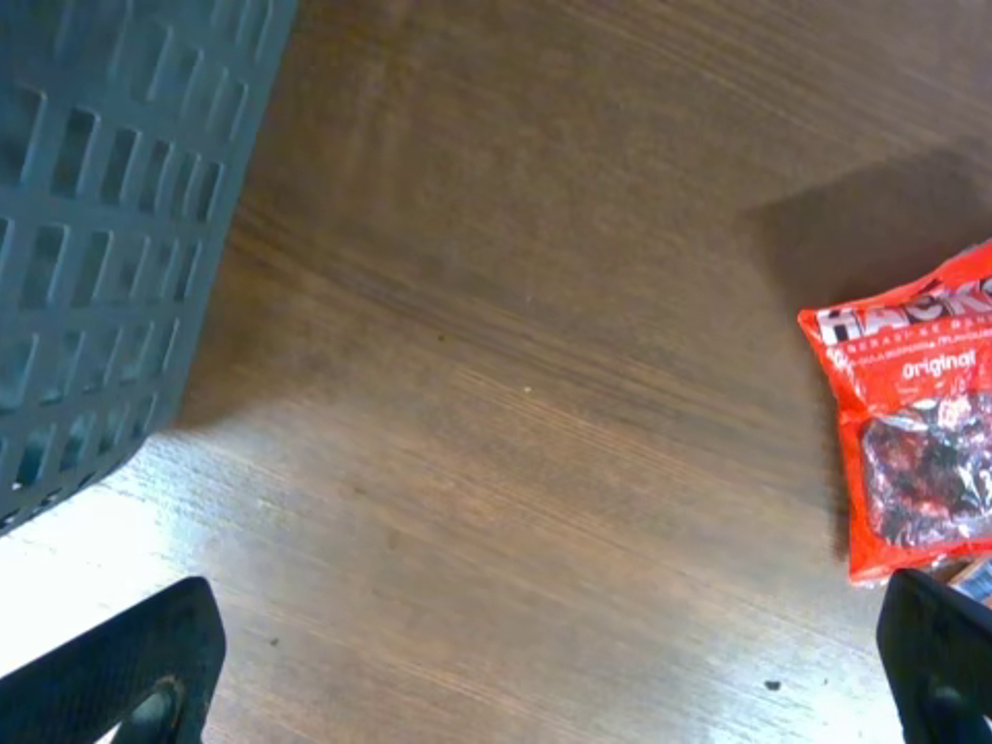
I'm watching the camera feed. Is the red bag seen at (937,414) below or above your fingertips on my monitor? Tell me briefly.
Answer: The red bag seen at (937,414) appears above the fingertips in the photo.
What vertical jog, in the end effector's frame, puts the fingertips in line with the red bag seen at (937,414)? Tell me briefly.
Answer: Shift 7.8 cm down.
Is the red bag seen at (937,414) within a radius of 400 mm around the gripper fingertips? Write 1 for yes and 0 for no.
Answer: 1
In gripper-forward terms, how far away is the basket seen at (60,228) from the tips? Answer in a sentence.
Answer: Moving straight along its axis, the tool tip reaches the level of the basket seen at (60,228) after 14.0 cm.
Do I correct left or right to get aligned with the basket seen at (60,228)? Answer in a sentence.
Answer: For alignment with the basket seen at (60,228), the direction of travel is left.
